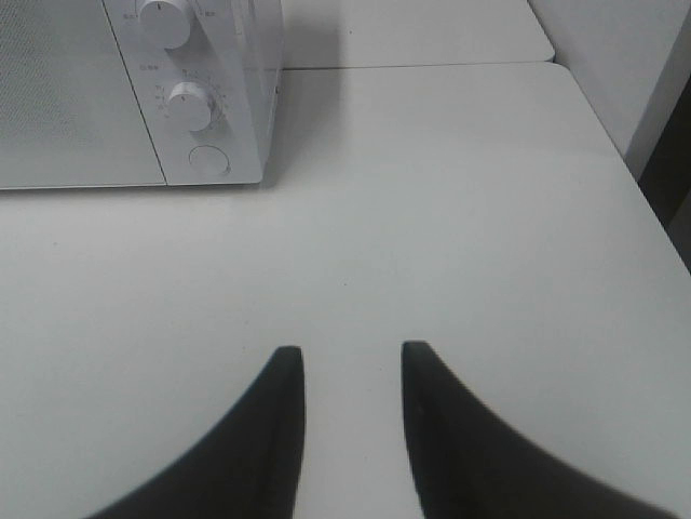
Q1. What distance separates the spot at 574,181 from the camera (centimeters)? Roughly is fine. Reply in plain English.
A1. In this image, the depth of the spot at 574,181 is roughly 54 cm.

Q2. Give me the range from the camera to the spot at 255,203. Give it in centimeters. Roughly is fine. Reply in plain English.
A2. In this image, the depth of the spot at 255,203 is roughly 52 cm.

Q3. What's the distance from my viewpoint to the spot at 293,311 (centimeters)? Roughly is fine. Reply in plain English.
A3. The distance from the camera to the spot at 293,311 is 44 cm.

